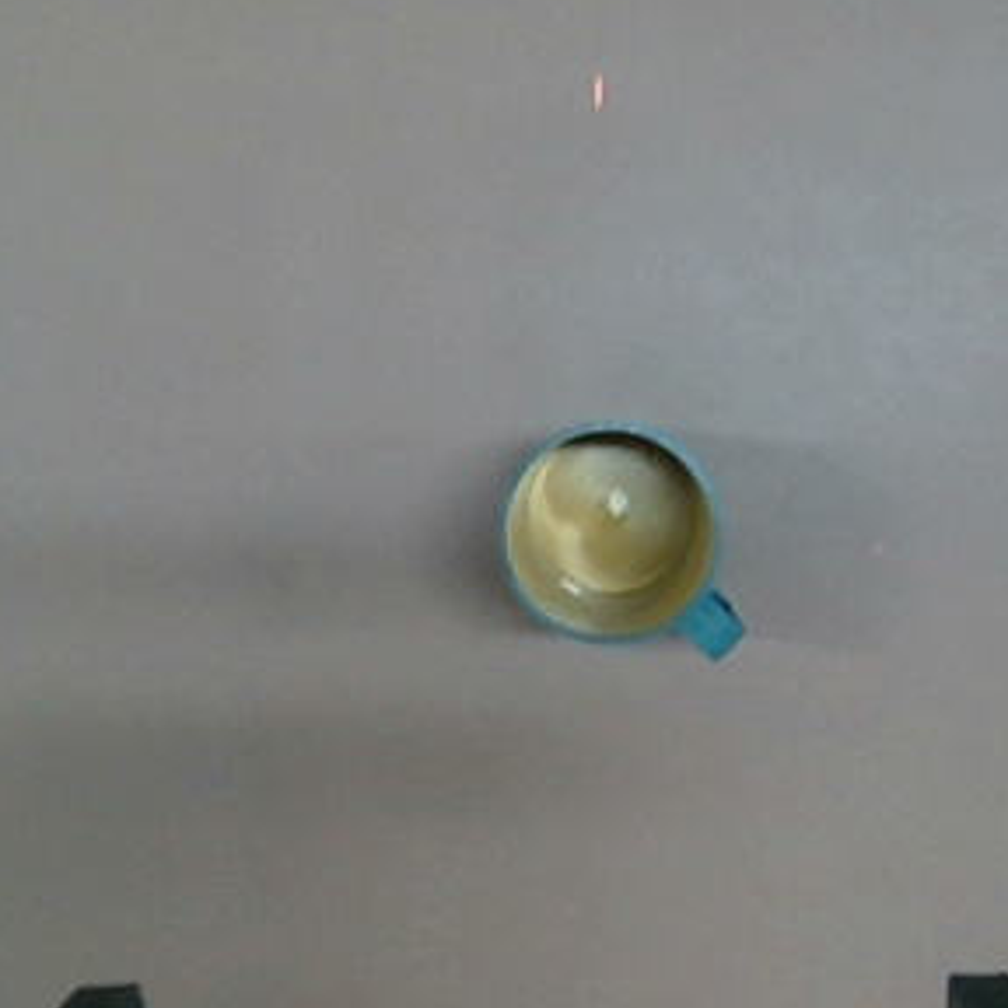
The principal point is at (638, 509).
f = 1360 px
1. Estimate the offset from the camera to the handle in inches, expressed along x right, y down, z forward.
(1.2, 1.9, 22.6)
2. in camera coordinates (x right, y down, z forward), what is the position of the cup? use inches.
(-0.5, 0.5, 23.2)
